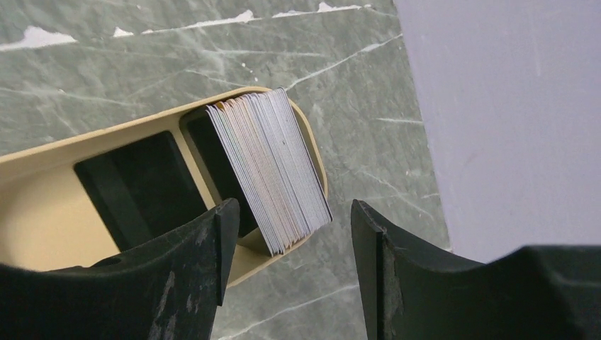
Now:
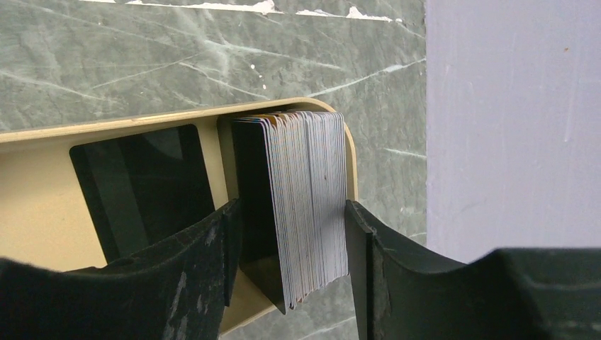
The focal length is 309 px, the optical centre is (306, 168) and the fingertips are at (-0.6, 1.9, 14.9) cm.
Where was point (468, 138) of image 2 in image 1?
[454, 96]
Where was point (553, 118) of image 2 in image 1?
[523, 58]
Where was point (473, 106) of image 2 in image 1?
[452, 66]
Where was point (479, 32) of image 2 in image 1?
out of view
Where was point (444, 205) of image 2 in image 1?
[449, 164]
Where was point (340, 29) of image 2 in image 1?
[314, 23]
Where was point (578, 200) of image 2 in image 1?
[565, 130]
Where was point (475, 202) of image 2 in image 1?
[476, 155]
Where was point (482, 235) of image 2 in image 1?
[490, 185]
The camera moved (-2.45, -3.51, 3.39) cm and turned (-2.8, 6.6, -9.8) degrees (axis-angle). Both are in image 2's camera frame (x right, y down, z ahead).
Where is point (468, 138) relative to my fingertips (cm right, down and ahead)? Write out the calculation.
Same point in image 1: (454, 96)
Lens distortion: small
With the camera's turn undone = (454, 96) rotated by (2.8, -6.6, 9.8) degrees = (425, 106)
Parallax in x = 425 - 468 = -43 px
Pixels from centre = 425 - 306 = 119 px
Depth = (focal length * move right - pixels from centre * move ahead) / parallax = (309 * (-2.45) - 119 * 3.39) / (-43) = (-757.05 - 403.41) / (-43) = -1160.46 / (-43) = 27.0 cm
Right of the camera: about 14.3 cm
Down from the camera: about -2.7 cm
From the fingertips = (right, down, depth) - fingertips = (14.3, -2.7, 27.0) - (-0.6, 1.9, 14.9) = (14.9, -4.6, 12.1) cm
Between the fingers? no
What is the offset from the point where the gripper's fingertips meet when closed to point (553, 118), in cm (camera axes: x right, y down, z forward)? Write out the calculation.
Same point in image 1: (523, 58)
Lens distortion: small
With the camera's turn undone = (523, 58) rotated by (2.8, -6.6, 9.8) degrees = (492, 83)
Parallax in x = 492 - 553 = -61 px
Pixels from centre = 492 - 306 = 186 px
Depth = (focal length * move right - pixels from centre * move ahead) / parallax = (309 * (-2.45) - 186 * 3.39) / (-61) = (-757.05 - 630.54) / (-61) = -1387.59 / (-61) = 22.7 cm
Right of the camera: about 18.5 cm
Down from the camera: about -3.7 cm
From the fingertips = (right, down, depth) - fingertips = (18.5, -3.7, 22.7) - (-0.6, 1.9, 14.9) = (19.1, -5.6, 7.8) cm
Between the fingers? no
